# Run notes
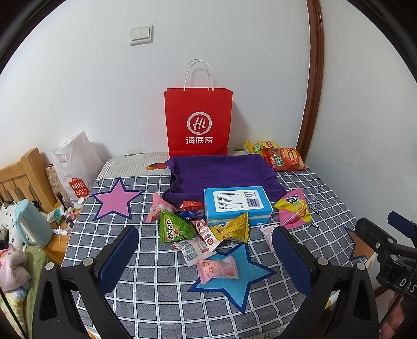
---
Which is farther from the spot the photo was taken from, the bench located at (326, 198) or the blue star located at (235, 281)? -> The bench.
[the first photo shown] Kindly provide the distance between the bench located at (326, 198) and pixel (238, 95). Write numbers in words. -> Fifty-three centimetres.
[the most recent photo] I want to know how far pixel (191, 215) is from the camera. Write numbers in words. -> Thirty-five centimetres.
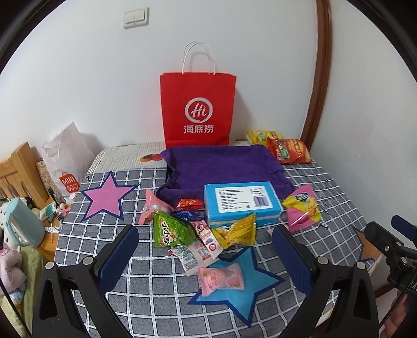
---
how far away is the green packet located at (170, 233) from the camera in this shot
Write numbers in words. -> Twenty-eight centimetres.
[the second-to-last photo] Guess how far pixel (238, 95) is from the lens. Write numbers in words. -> Fifty-nine centimetres.
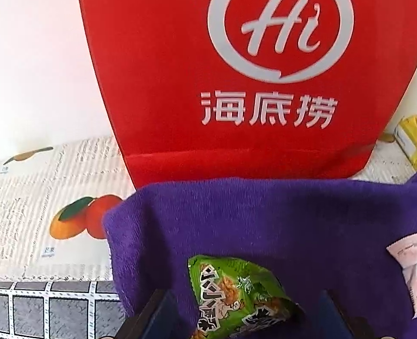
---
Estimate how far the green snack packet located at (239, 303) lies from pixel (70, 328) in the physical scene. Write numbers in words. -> Thirteen centimetres.
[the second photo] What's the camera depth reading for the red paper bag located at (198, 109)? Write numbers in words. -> Forty-five centimetres.
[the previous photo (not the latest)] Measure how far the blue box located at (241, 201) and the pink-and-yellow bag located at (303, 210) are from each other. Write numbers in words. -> Sixteen centimetres.
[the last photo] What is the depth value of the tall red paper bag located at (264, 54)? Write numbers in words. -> Fifteen centimetres.
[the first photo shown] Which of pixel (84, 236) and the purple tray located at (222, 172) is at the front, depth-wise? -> Pixel (84, 236).
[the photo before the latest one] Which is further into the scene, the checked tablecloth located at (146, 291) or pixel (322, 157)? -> Pixel (322, 157).
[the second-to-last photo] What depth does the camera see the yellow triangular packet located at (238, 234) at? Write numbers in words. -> Twenty-six centimetres.
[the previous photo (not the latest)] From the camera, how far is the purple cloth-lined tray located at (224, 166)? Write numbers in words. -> Forty-nine centimetres.
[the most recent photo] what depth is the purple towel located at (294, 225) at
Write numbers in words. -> Twenty centimetres.
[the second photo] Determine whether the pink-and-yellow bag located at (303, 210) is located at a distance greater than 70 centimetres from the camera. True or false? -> False.
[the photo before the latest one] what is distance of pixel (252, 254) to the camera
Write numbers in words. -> Twenty-eight centimetres.
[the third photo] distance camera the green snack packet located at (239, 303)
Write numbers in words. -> Thirteen centimetres.
